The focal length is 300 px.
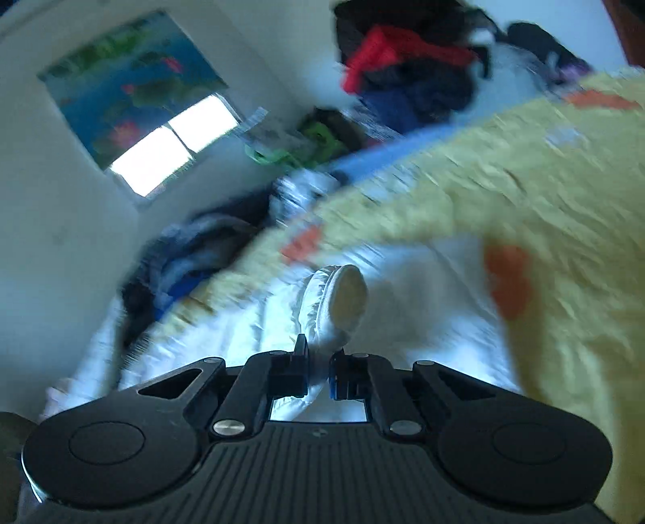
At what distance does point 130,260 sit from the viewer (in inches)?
68.40

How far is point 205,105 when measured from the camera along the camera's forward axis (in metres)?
2.032

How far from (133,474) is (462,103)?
145.1 centimetres

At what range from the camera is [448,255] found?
0.805ft

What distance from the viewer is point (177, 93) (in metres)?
1.841

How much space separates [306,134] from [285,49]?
84.2 centimetres

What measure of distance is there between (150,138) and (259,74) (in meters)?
1.144

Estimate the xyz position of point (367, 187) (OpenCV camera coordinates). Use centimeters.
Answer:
(8.8, -14.9, 52.7)

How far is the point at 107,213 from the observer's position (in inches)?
64.09

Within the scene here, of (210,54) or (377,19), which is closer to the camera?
(377,19)

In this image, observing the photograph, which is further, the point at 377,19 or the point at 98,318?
the point at 98,318

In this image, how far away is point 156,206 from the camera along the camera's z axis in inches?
72.59

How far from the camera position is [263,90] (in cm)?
228.8

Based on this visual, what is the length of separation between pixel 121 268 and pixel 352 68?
184.2cm

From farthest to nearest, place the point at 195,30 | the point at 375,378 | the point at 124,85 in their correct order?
the point at 195,30 → the point at 124,85 → the point at 375,378

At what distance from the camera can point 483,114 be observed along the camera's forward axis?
1.074 m

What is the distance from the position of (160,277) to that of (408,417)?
2.461 feet

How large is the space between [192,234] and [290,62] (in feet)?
7.203

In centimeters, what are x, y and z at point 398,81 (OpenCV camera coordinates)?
(33.8, -79.8, 106.5)

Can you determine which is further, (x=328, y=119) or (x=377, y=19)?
(x=328, y=119)

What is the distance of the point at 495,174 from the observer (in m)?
0.317

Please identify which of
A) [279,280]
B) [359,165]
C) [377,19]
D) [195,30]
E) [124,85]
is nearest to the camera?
[279,280]

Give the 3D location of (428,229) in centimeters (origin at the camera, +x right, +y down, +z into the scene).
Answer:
(12.3, -4.6, 32.4)
